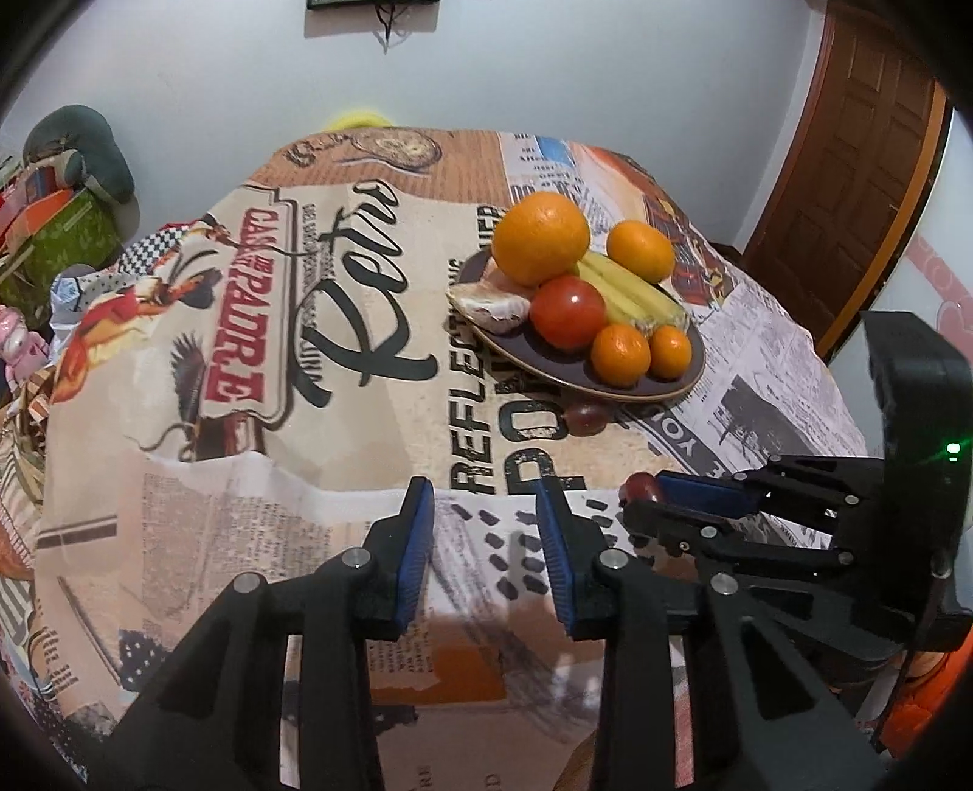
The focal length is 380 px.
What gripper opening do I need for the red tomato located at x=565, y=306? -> ~0.044 m.
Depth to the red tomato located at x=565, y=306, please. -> ~0.212 m.
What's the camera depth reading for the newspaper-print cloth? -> ~0.218 m.
